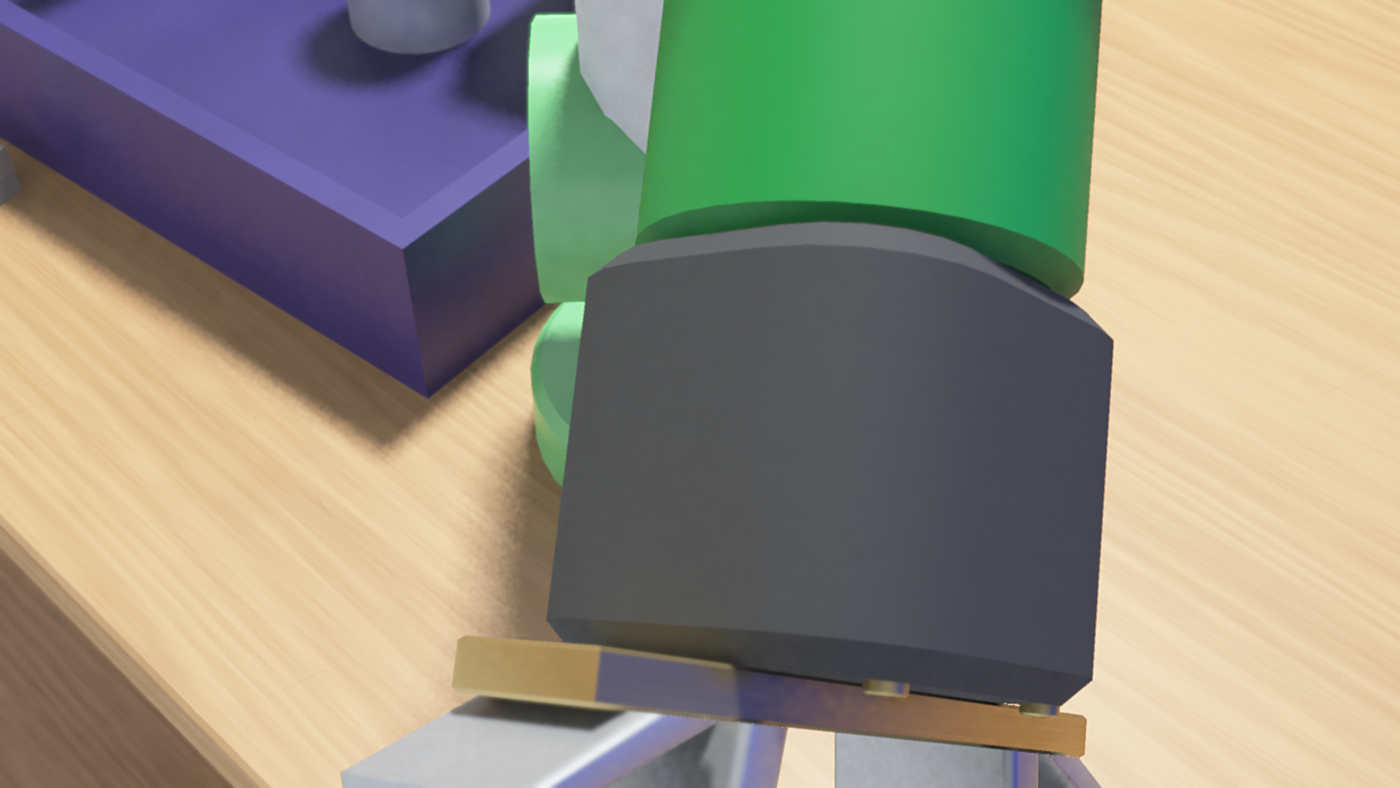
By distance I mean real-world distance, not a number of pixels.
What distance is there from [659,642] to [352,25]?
678 mm

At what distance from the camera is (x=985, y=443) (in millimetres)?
190

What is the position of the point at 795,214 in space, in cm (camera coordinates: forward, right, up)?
(19.6, 1.1, 2.1)

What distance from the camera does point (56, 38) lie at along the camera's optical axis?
689mm

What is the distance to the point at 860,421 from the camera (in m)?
0.183

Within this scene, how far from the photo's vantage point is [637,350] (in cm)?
20.0

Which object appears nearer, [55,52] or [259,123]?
[55,52]

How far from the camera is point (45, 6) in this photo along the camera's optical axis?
2.740 feet

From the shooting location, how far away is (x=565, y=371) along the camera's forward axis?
0.613 meters

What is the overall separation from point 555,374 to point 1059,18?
0.418 meters

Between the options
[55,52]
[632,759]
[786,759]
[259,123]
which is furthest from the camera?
[259,123]

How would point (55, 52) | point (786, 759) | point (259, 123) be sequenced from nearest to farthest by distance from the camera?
point (786, 759) → point (55, 52) → point (259, 123)

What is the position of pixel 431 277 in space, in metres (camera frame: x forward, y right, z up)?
(0.618, -0.097, 0.042)

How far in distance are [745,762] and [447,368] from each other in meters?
0.487

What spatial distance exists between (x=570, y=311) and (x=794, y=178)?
443 millimetres

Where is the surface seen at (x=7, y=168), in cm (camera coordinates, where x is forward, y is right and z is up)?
(73.1, -29.5, 9.6)

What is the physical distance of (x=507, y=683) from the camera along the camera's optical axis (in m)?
0.175

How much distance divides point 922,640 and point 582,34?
34.7cm

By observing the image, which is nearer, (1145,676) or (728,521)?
(728,521)

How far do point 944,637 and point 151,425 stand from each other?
0.516m

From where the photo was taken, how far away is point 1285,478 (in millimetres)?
622

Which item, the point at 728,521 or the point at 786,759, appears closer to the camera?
the point at 728,521

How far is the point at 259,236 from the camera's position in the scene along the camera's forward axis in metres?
0.661
